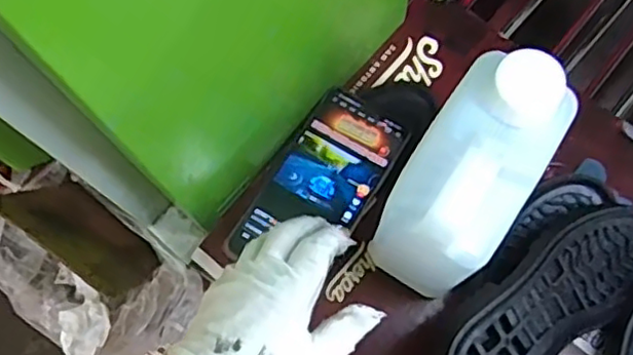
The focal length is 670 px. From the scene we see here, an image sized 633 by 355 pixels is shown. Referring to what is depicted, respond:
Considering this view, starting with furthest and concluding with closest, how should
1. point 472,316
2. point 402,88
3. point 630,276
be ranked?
point 402,88 > point 630,276 > point 472,316

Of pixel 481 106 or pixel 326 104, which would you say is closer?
pixel 481 106

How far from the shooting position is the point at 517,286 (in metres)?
0.45

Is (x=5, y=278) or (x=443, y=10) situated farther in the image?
(x=5, y=278)

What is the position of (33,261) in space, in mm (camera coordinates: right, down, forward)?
(-484, 143, 1142)

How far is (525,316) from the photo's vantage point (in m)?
0.46

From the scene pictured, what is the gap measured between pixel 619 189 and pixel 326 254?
0.29m

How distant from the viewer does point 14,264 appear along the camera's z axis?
1129 millimetres

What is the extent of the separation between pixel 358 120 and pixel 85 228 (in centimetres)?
69.5

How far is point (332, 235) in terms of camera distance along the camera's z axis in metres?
0.42

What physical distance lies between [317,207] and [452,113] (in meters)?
0.15

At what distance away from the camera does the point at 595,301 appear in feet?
1.64

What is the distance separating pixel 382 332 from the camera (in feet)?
1.72

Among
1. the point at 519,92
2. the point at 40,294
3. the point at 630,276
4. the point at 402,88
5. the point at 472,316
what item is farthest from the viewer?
the point at 40,294

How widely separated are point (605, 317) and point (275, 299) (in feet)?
0.88

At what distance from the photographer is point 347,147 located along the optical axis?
0.54 metres

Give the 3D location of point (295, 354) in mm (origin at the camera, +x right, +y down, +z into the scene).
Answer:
(-12, 99, 372)

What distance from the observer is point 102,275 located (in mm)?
1031

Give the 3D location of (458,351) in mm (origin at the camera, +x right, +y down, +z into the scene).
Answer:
(92, 113, 432)

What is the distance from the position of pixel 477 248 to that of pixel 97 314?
2.823 feet

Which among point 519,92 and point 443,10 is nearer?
point 519,92

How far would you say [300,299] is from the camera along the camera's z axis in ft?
1.27

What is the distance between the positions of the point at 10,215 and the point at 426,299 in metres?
0.75
